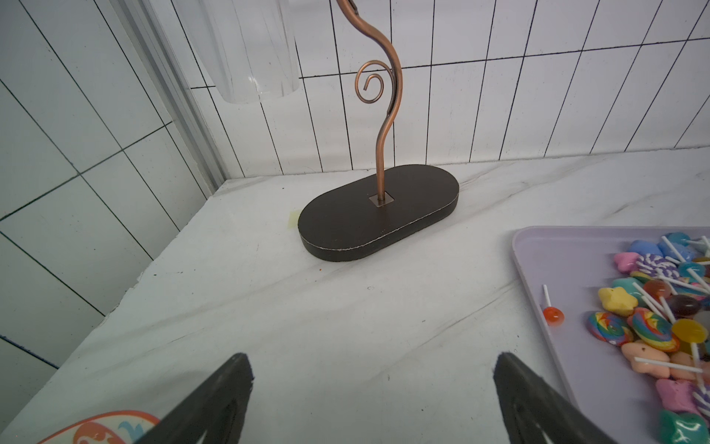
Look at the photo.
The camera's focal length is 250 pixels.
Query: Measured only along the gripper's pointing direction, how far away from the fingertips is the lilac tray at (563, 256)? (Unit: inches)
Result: approximately 5.4 in
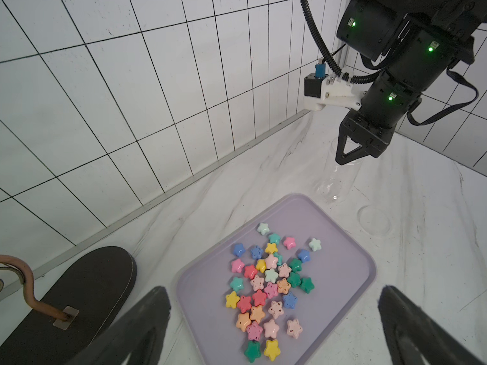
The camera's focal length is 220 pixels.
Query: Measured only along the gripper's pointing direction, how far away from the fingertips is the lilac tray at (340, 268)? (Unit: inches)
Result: approximately 8.3 in
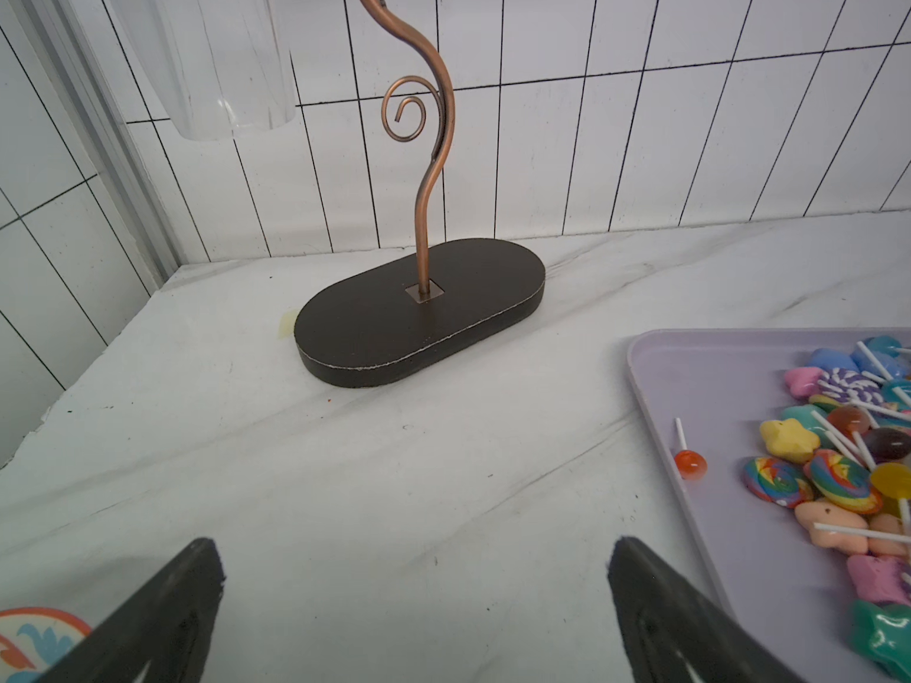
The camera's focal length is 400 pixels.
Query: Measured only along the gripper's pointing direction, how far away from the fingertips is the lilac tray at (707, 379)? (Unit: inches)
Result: approximately 5.6 in
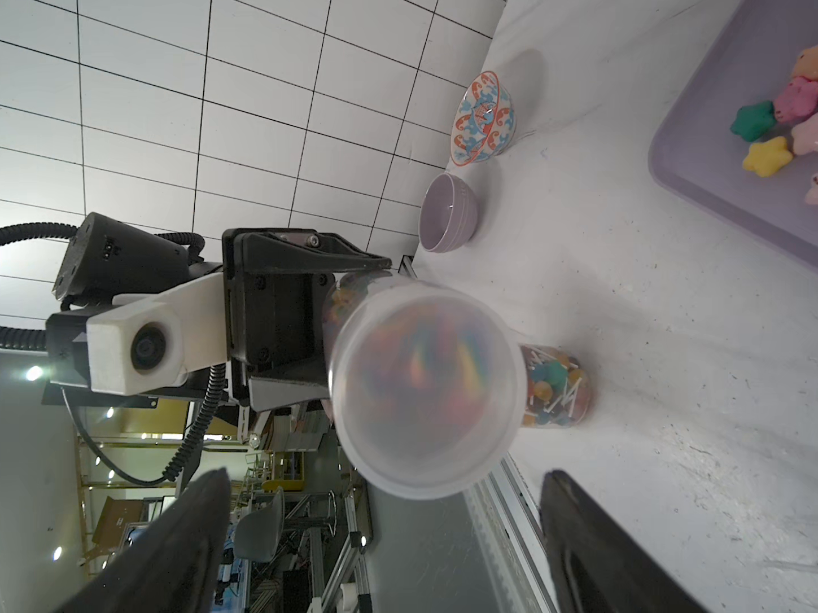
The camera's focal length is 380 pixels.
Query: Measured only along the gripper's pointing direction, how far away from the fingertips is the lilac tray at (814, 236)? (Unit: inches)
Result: approximately 6.0 in
